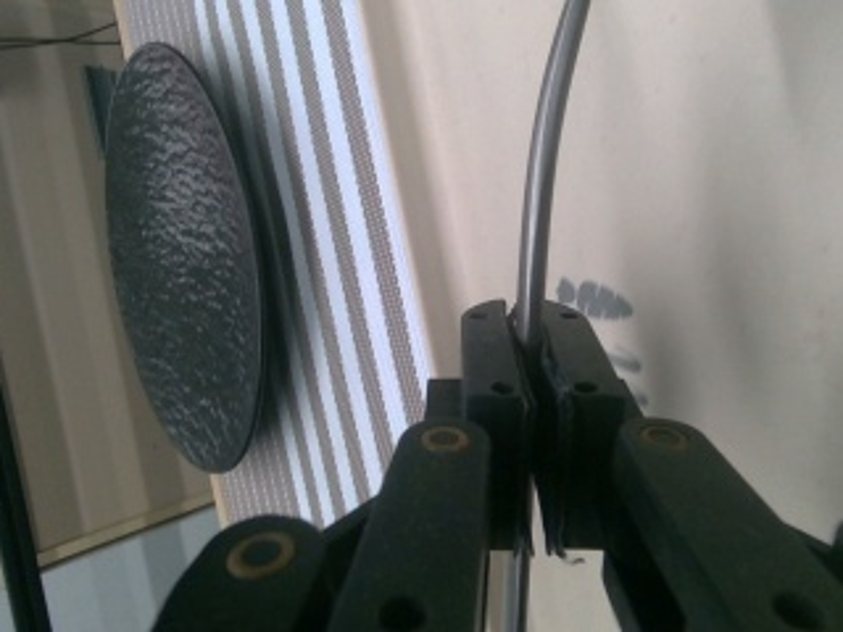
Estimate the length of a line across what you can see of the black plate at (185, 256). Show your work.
True span ≈ 19.8 cm
Opposite edges: (152, 45), (217, 469)
Span in pixels = sqrt((217 - 152)^2 + (469 - 45)^2) = 429 px
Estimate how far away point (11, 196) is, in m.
1.131
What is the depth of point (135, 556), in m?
1.159
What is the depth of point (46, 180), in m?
1.173
